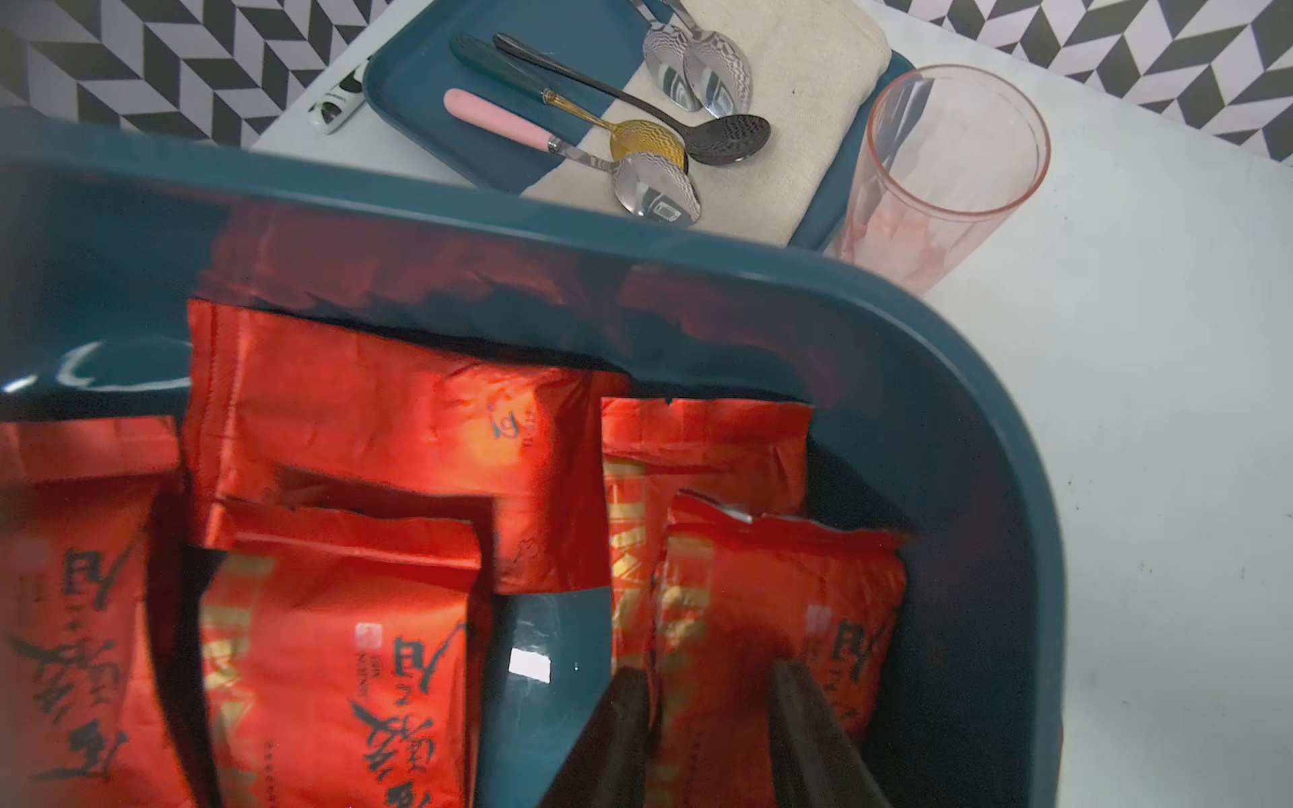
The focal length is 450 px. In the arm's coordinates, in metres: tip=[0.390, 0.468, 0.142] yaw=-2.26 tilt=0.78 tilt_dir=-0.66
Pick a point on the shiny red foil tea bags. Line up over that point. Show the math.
Shiny red foil tea bags: at (392, 432)
Spot straight below the gripper: (669, 674)
Error right in the image: about -0.065 m
Error up in the image: about 0.047 m
Image right, in the arm's axes = (cos(yaw), sin(yaw)) = (cos(-2.26), sin(-2.26)) = (-0.636, -0.772)
Image up, in the arm's axes = (-sin(yaw), cos(yaw)) = (0.772, -0.636)
Move = error right * image right + error up * image up = -0.065 * (-0.636, -0.772) + 0.047 * (0.772, -0.636) = (0.078, 0.020) m
New position = tip + move = (0.390, 0.468) + (0.078, 0.020) = (0.468, 0.488) m
Length of the move = sqrt(0.078^2 + 0.020^2) = 0.081 m
Already lined up (within 0.02 m)? 0.081 >= 0.02, so no
